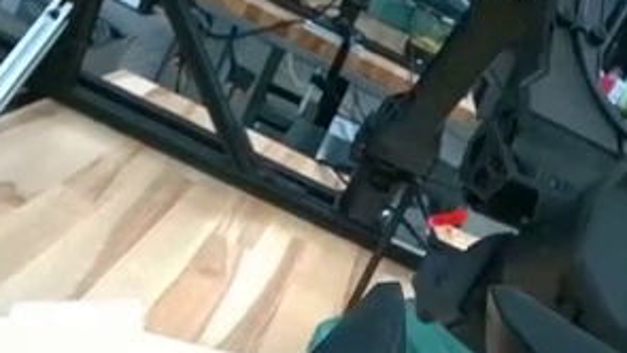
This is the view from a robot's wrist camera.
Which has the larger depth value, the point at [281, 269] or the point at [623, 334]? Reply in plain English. The point at [281, 269].
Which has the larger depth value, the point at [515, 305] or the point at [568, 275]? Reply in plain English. The point at [568, 275].
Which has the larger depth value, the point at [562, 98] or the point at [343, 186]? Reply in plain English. The point at [343, 186].
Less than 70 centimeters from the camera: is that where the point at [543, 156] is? yes
